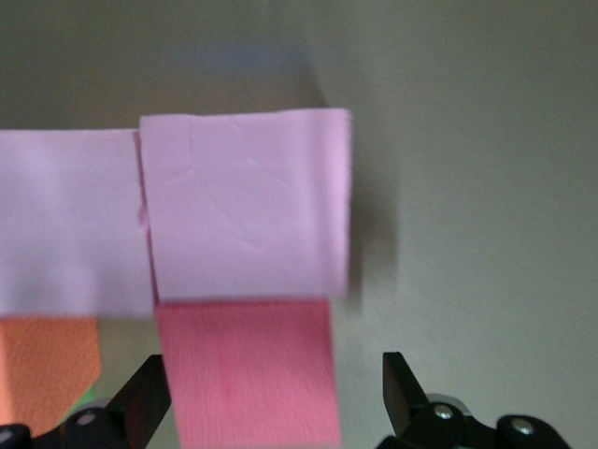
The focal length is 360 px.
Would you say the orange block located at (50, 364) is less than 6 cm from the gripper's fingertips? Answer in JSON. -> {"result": false}
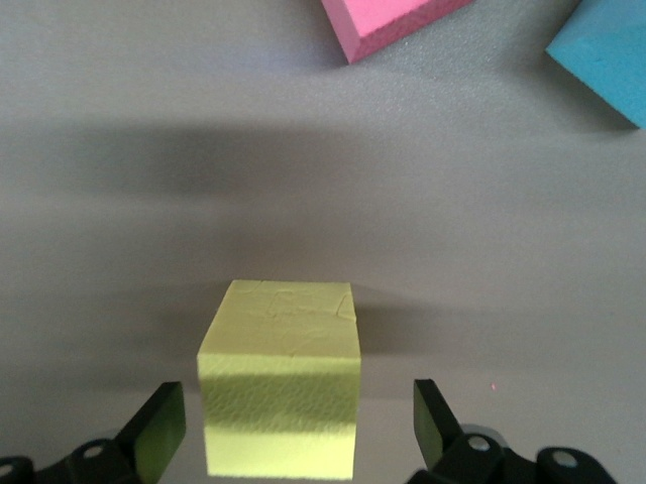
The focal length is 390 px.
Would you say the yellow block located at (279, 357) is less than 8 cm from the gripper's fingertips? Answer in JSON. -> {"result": true}
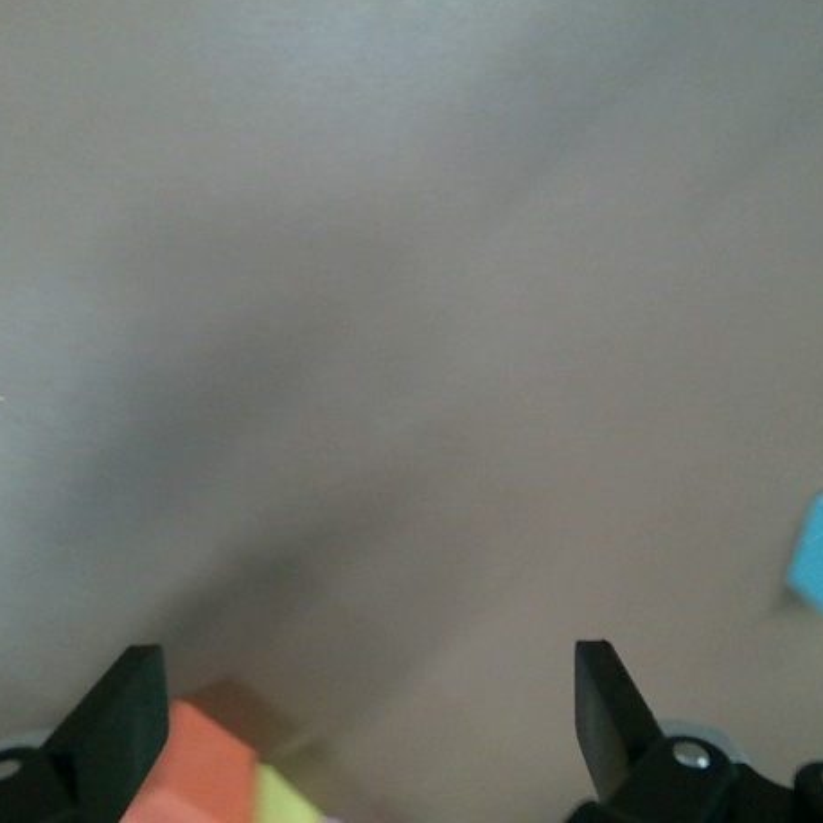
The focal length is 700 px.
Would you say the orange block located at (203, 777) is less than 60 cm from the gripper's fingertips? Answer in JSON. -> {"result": true}
